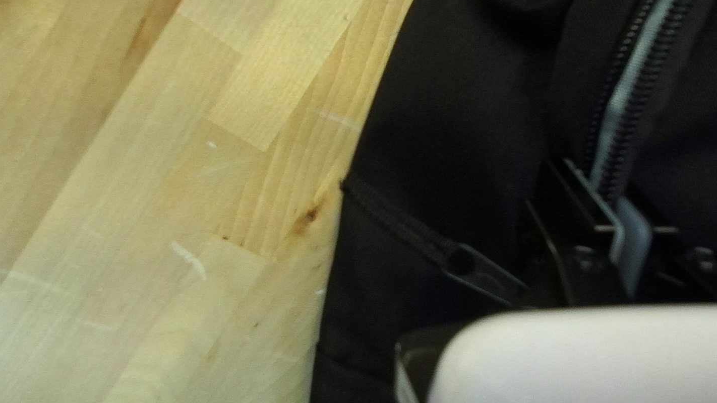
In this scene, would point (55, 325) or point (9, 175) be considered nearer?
point (9, 175)

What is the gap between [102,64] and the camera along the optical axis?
188 mm

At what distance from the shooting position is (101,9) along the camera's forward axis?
0.598 feet

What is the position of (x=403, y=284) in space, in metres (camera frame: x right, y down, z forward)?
(0.020, 0.036, 0.234)

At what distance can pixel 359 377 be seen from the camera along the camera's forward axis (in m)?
0.255

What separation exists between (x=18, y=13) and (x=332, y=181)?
0.420 feet

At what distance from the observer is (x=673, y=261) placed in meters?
0.115

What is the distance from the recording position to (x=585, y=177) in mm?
140

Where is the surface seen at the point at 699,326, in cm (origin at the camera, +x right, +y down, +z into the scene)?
(5.0, 1.8, 7.7)

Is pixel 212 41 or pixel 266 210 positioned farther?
pixel 266 210

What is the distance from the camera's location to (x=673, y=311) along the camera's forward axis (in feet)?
0.264

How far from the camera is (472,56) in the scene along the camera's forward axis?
20.7cm

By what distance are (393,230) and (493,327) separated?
0.149 metres

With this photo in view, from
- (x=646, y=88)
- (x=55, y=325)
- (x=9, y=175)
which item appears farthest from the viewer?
(x=55, y=325)

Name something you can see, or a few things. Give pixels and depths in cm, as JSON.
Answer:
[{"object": "pale strip", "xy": [635, 66], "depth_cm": 13.2}]

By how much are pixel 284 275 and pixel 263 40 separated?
103 millimetres

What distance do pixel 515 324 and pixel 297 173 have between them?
161mm

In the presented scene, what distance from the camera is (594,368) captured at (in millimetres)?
71
